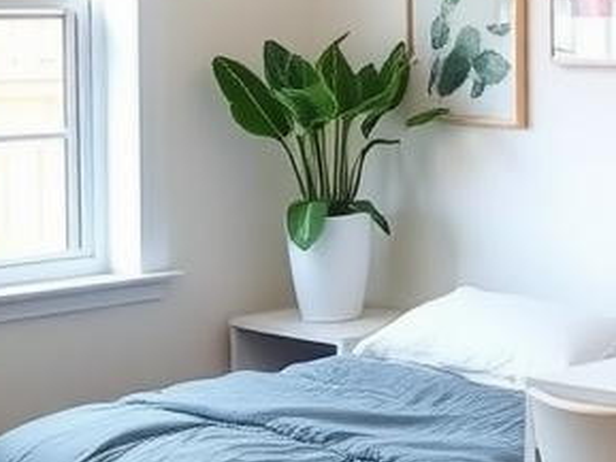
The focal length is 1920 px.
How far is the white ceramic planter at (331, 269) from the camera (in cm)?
479.7
